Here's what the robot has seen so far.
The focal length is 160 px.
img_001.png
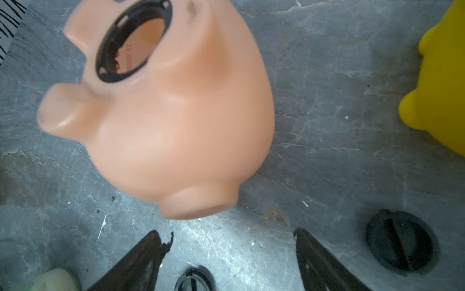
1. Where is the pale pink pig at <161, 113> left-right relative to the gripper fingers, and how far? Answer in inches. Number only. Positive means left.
+1.0
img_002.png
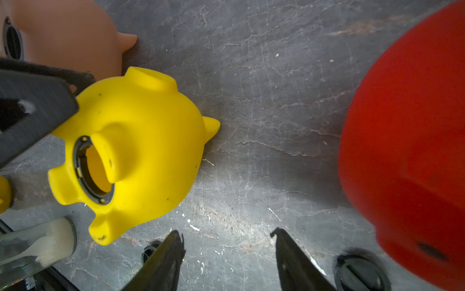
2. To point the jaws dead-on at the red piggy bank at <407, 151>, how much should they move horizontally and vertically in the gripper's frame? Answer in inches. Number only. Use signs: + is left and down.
[-2.4, -2.4]
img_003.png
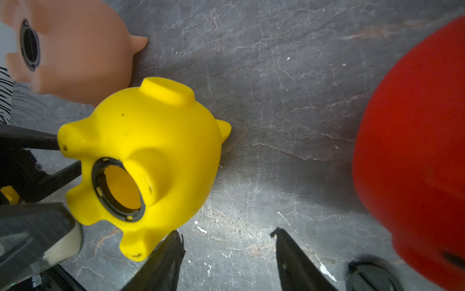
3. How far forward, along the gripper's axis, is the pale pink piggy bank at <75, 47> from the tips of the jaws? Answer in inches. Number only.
4.5
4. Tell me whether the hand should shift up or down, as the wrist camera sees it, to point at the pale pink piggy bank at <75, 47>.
up
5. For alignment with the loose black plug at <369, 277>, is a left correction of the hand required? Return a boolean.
false
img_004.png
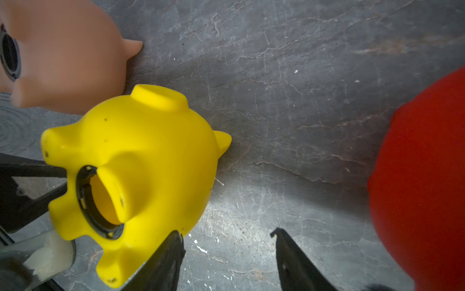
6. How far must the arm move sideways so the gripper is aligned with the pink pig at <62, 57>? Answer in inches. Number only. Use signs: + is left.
+5.6
